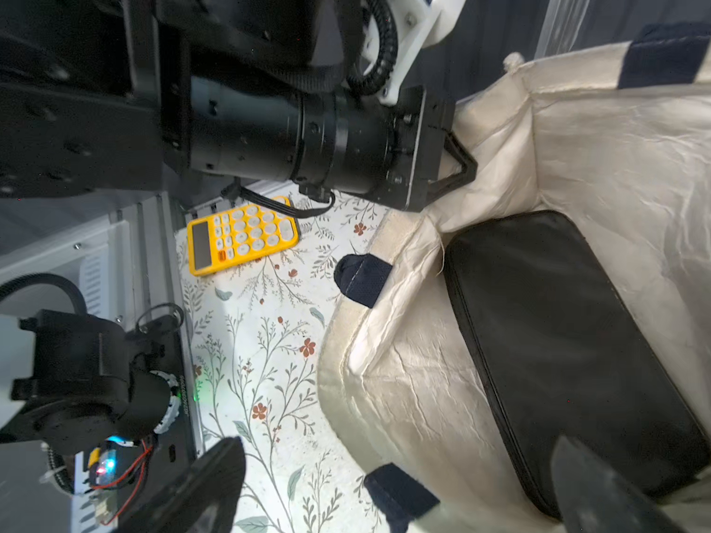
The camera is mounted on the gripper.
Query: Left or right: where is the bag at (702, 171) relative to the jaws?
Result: Right, I think.
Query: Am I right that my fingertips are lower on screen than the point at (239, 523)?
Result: No.
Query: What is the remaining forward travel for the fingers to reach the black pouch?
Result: 179 mm or so.
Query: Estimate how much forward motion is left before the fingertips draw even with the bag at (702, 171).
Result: About 195 mm.
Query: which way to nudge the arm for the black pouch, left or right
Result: The black pouch? right.
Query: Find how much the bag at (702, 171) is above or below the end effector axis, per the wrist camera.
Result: 47 mm up in the wrist view.
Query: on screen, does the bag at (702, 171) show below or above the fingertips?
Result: The bag at (702, 171) appears above the fingertips in the picture.
